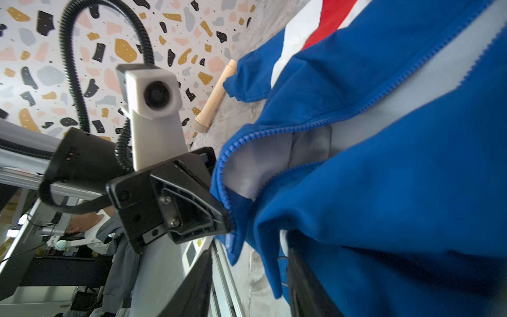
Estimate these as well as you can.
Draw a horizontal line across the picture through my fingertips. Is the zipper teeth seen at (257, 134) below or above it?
above
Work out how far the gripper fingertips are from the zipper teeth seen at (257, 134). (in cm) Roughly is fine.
7
